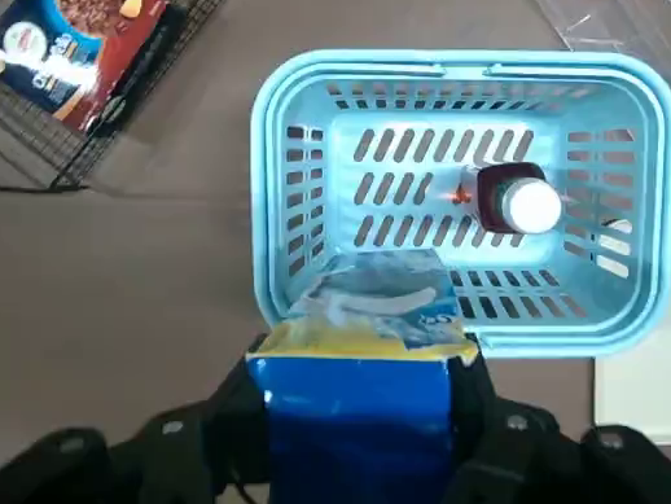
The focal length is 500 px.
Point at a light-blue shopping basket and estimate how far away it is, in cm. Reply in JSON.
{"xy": [365, 135], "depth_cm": 54.5}
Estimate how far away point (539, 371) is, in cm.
57.6
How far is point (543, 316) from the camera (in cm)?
42.3
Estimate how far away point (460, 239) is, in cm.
55.8
